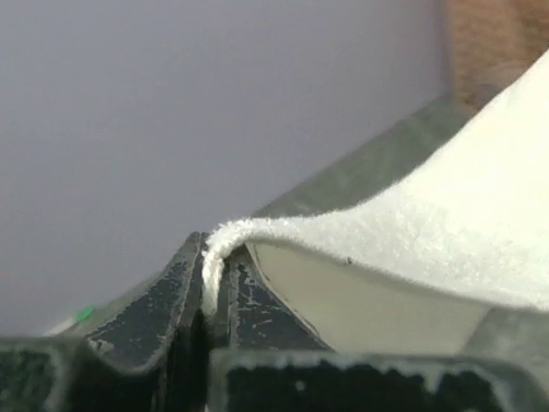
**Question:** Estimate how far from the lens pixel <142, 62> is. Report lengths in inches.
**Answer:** Depth: 25 in.

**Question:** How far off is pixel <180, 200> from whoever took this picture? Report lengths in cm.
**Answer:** Its depth is about 77 cm.

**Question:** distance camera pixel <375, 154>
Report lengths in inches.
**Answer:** It's about 33 in away.

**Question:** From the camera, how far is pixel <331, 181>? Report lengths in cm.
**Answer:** The camera is 83 cm from pixel <331, 181>.

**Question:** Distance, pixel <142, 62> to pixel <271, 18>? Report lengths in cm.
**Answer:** Best guess: 18 cm.

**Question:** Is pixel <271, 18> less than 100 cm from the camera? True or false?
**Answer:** true

